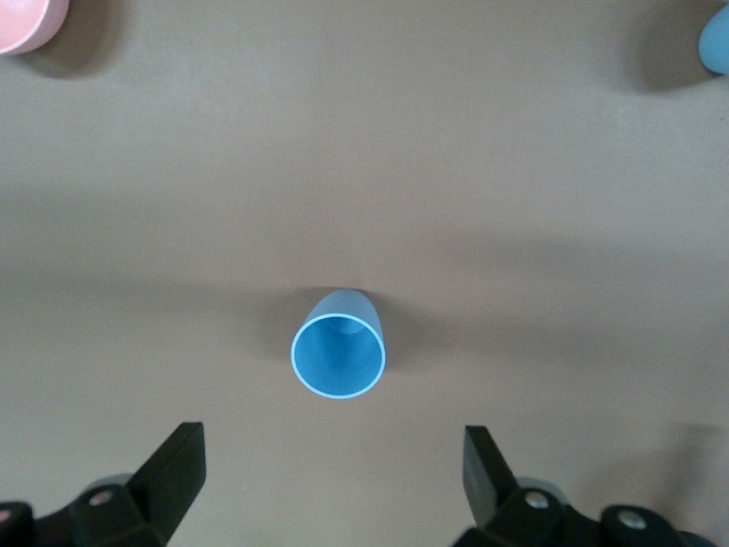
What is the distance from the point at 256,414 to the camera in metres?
0.506

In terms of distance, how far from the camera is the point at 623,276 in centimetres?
44.4

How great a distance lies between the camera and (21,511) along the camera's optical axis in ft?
0.332

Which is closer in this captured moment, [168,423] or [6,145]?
[6,145]

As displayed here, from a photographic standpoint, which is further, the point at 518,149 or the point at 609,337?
the point at 609,337

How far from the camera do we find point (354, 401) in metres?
0.497

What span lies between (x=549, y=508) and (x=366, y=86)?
0.379 m

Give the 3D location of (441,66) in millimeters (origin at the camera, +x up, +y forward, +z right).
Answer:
(188, 394, 67)

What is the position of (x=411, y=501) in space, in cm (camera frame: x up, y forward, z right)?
(-27.7, 53.6, 5.4)

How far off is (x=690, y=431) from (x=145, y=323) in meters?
0.620

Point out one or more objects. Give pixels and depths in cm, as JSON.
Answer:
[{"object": "mid-blue cup", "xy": [338, 354], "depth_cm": 43.8}]

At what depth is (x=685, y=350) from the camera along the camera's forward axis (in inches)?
18.30

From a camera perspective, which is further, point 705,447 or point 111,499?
point 705,447

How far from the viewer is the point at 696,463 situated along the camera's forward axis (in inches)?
19.87

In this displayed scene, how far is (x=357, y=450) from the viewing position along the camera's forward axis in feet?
1.693

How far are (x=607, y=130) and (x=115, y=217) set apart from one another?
48.5 cm

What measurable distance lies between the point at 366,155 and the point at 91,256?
30.5 centimetres

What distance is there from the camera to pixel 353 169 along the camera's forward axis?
423 mm
